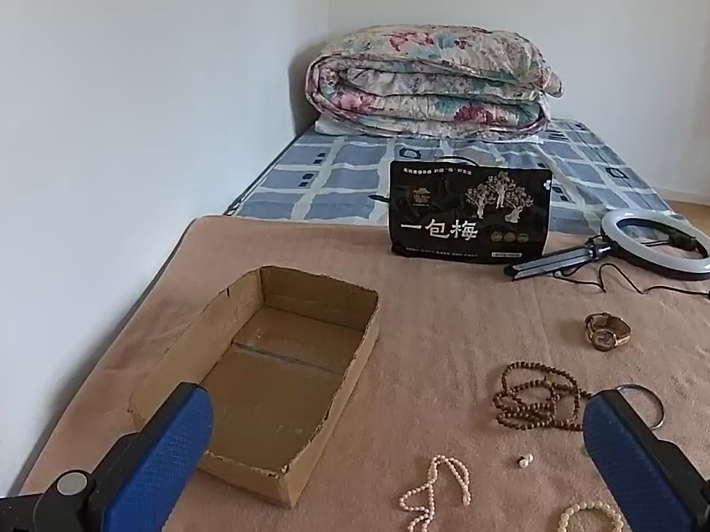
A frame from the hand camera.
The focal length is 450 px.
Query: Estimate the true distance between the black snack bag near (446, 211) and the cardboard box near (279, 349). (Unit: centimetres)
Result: 31.1 cm.
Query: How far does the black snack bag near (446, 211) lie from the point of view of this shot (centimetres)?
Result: 65.2 cm.
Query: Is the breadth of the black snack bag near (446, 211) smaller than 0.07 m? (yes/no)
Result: No.
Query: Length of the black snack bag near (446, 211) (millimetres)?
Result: 237 mm.
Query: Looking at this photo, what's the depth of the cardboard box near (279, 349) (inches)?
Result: 19.6 in.
